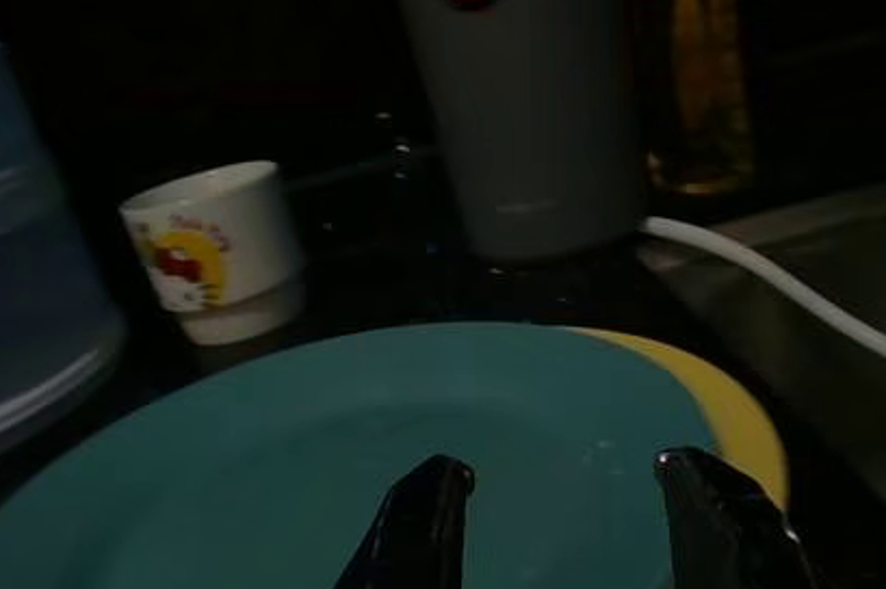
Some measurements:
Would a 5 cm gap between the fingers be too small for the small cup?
Yes.
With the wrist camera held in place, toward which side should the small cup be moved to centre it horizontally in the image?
right
